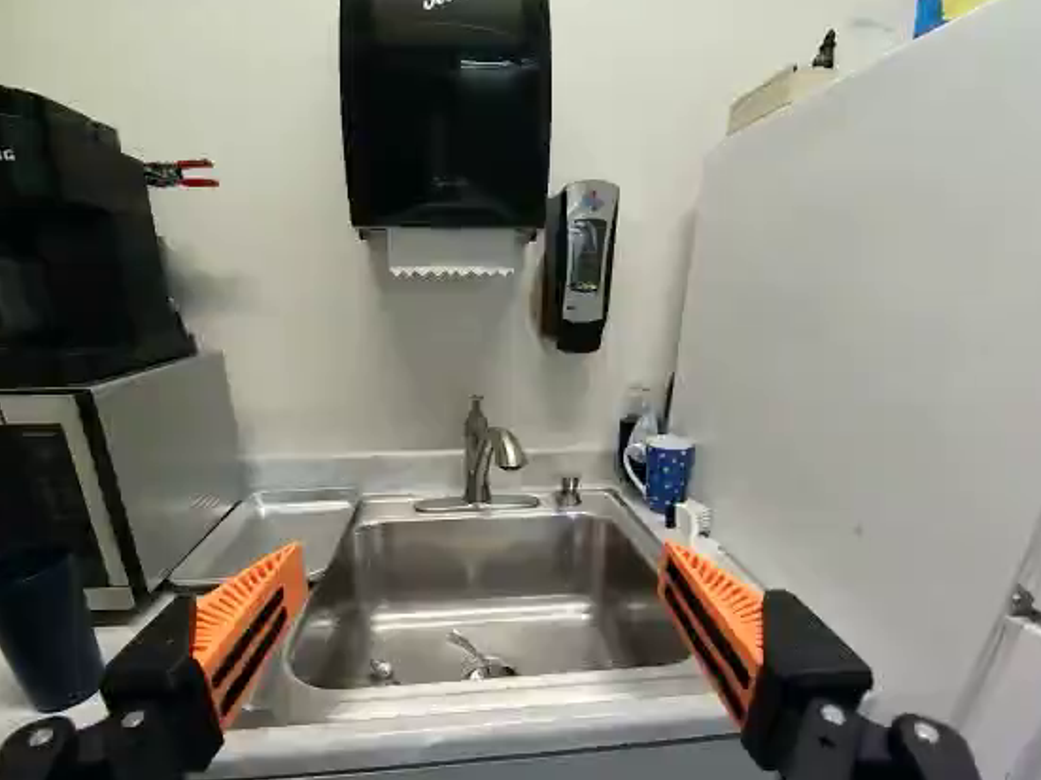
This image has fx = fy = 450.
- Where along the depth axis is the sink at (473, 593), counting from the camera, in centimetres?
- Around 92.6 centimetres.
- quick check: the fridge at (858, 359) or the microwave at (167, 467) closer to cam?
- The fridge.
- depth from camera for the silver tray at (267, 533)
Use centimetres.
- Around 83.4 centimetres.
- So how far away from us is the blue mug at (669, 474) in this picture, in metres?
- Around 0.863 metres.
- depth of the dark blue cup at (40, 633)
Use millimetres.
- Around 447 millimetres.
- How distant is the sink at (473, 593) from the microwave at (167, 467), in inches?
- Around 23.1 inches.
